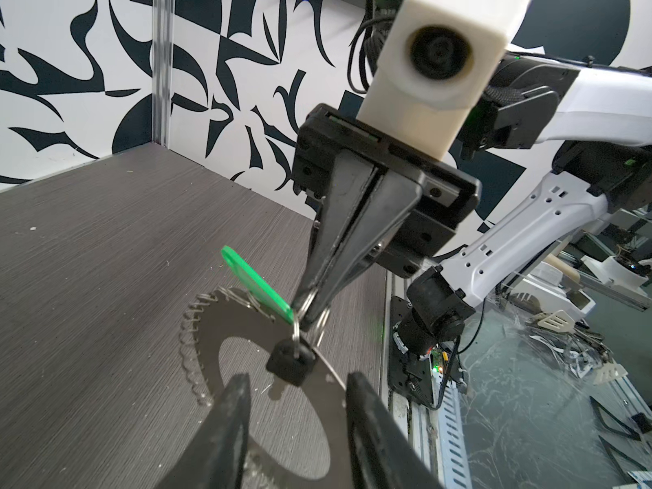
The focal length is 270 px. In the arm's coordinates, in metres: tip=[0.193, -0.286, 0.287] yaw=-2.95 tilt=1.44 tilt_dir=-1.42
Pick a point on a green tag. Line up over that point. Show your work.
Green tag: pixel (282, 308)
Where the gripper would land: below the picture
Offset right in the picture ≈ -0.007 m
Offset up in the picture ≈ 0.025 m
Picture right, in the arm's axes = (cos(yaw), sin(yaw)) = (cos(-2.95), sin(-2.95)) = (-0.982, -0.190)
Picture up, in the arm's axes = (-sin(yaw), cos(yaw)) = (0.190, -0.982)
Move = offset right × picture right + offset up × picture up = -0.007 × (-0.982, -0.190) + 0.025 × (0.190, -0.982) = (0.012, -0.023) m
Goal = tip + move = (0.193, -0.286) + (0.012, -0.023) = (0.205, -0.309) m
Length of the move = √(0.012² + (-0.023)²) = 0.026 m
Lined up to begin with (within 0.02 m)? 0.026 ≥ 0.02, so no
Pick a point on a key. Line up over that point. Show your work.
Key: pixel (292, 369)
Where the gripper would land: below the picture
Offset right in the picture ≈ 0.001 m
Offset up in the picture ≈ 0.012 m
Picture right, in the arm's axes = (cos(yaw), sin(yaw)) = (cos(-2.95), sin(-2.95)) = (-0.982, -0.190)
Picture up, in the arm's axes = (-sin(yaw), cos(yaw)) = (0.190, -0.982)
Move = offset right × picture right + offset up × picture up = 0.001 × (-0.982, -0.190) + 0.012 × (0.190, -0.982) = (0.001, -0.012) m
Goal = tip + move = (0.193, -0.286) + (0.001, -0.012) = (0.194, -0.298) m
Length of the move = √(0.001² + (-0.012)²) = 0.012 m
Lined up to begin with (within 0.02 m)? 0.012 < 0.02, so yes
